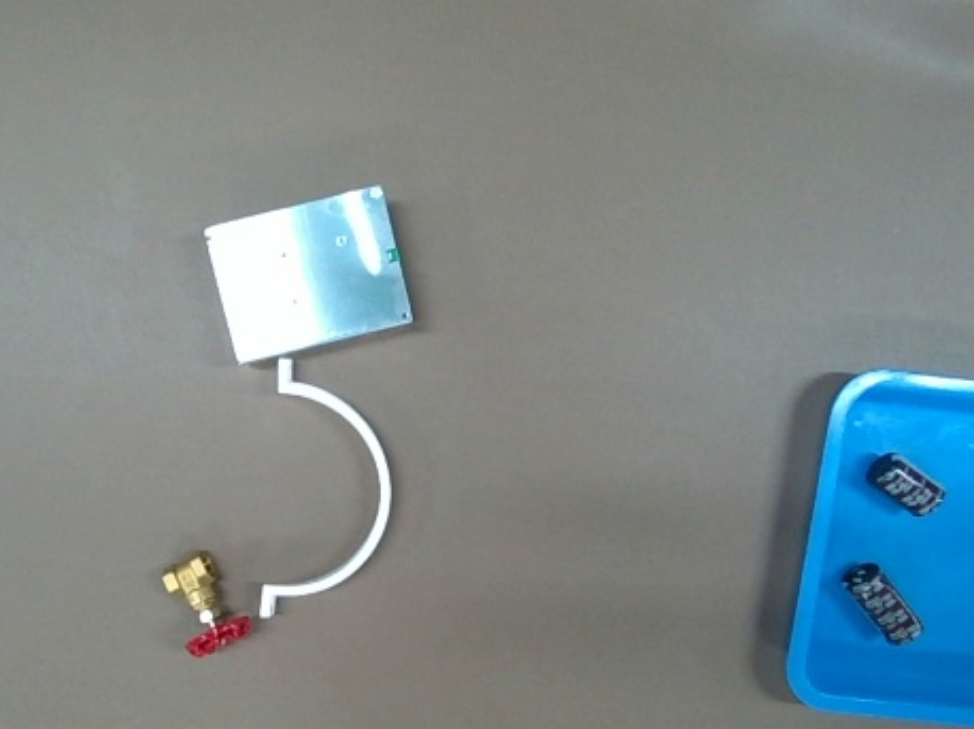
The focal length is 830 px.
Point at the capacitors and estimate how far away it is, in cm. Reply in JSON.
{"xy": [909, 483], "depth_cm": 61.4}
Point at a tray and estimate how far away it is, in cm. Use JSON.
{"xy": [972, 666], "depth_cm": 65.4}
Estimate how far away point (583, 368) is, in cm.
63.1
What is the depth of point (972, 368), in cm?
63.1
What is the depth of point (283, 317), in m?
0.592
